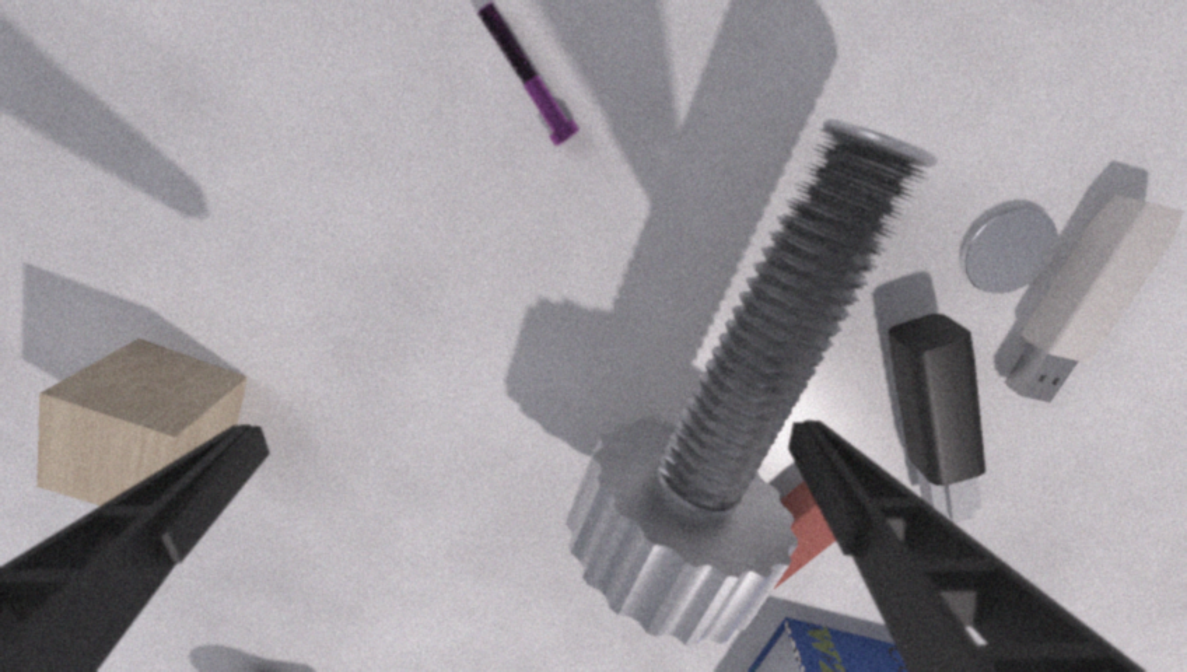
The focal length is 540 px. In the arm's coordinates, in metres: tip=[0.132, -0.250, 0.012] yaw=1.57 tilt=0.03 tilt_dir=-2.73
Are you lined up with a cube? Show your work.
Cube: at (130, 419)
Spot straight below the gripper: (547, 336)
Offset right in the picture ≈ -0.085 m
Offset up in the picture ≈ -0.007 m
Picture right, in the arm's axes = (cos(yaw), sin(yaw)) = (cos(1.57), sin(1.57)) = (0.001, 1.000)
Picture up, in the arm's axes = (-sin(yaw), cos(yaw)) = (-1.000, 0.001)
Move = offset right × picture right + offset up × picture up = -0.085 × (0.001, 1.000) + (-0.007) × (-1.000, 0.001) = (0.007, -0.085) m
Target = tip + move = (0.132, -0.250) + (0.007, -0.085) = (0.139, -0.335) m
Length of the move = √(0.007² + (-0.085)²) = 0.085 m
Lined up (within 0.02 m)? 0.085 ≥ 0.02, so no
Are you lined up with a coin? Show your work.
Coin: at (1009, 249)
Spot straight below the gripper: (547, 336)
Offset right in the picture ≈ 0.104 m
Offset up in the picture ≈ 0.021 m
Picture right, in the arm's axes = (cos(yaw), sin(yaw)) = (cos(1.57), sin(1.57)) = (0.001, 1.000)
Picture up, in the arm's axes = (-sin(yaw), cos(yaw)) = (-1.000, 0.001)
Move = offset right × picture right + offset up × picture up = 0.104 × (0.001, 1.000) + 0.021 × (-1.000, 0.001) = (-0.021, 0.104) m
Target = tip + move = (0.132, -0.250) + (-0.021, 0.104) = (0.111, -0.146) m
Length of the move = √((-0.021)² + 0.104²) = 0.106 m
Lined up (within 0.02 m)? 0.106 ≥ 0.02, so no
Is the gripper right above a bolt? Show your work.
Bolt: at (686, 501)
Spot straight below the gripper: (547, 336)
Offset right in the picture ≈ 0.030 m
Offset up in the picture ≈ -0.024 m
Picture right, in the arm's axes = (cos(yaw), sin(yaw)) = (cos(1.57), sin(1.57)) = (0.001, 1.000)
Picture up, in the arm's axes = (-sin(yaw), cos(yaw)) = (-1.000, 0.001)
Move = offset right × picture right + offset up × picture up = 0.030 × (0.001, 1.000) + (-0.024) × (-1.000, 0.001) = (0.024, 0.030) m
Target = tip + move = (0.132, -0.250) + (0.024, 0.030) = (0.156, -0.220) m
Length of the move = √(0.024² + 0.030²) = 0.038 m
Lined up (within 0.02 m)? 0.038 ≥ 0.02, so no
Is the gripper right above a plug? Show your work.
Plug: at (941, 410)
Spot straight below the gripper: (547, 336)
Offset right in the picture ≈ 0.090 m
Offset up in the picture ≈ -0.013 m
Picture right, in the arm's axes = (cos(yaw), sin(yaw)) = (cos(1.57), sin(1.57)) = (0.001, 1.000)
Picture up, in the arm's axes = (-sin(yaw), cos(yaw)) = (-1.000, 0.001)
Move = offset right × picture right + offset up × picture up = 0.090 × (0.001, 1.000) + (-0.013) × (-1.000, 0.001) = (0.013, 0.090) m
Target = tip + move = (0.132, -0.250) + (0.013, 0.090) = (0.145, -0.160) m
Length of the move = √(0.013² + 0.090²) = 0.091 m
Lined up (within 0.02 m)? 0.091 ≥ 0.02, so no
